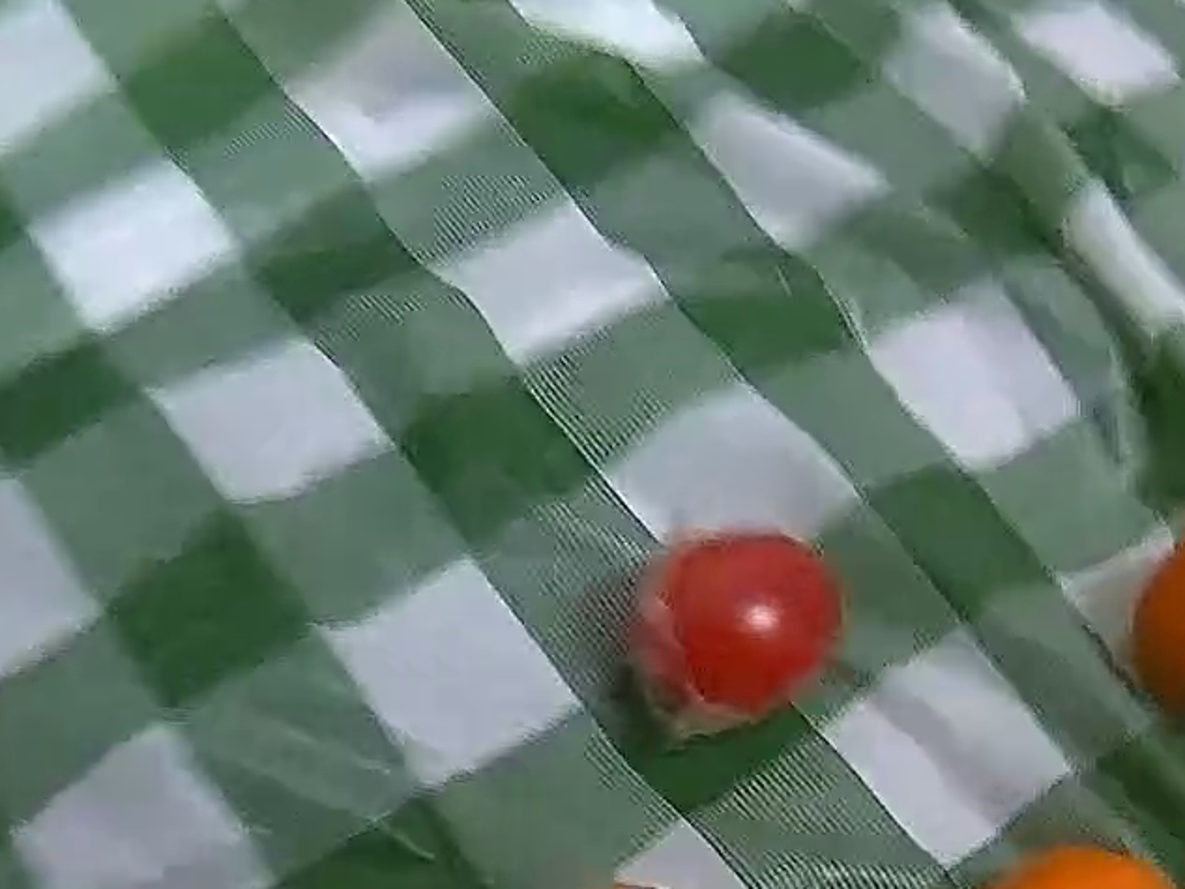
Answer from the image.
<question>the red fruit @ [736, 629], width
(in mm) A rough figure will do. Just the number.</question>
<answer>32</answer>
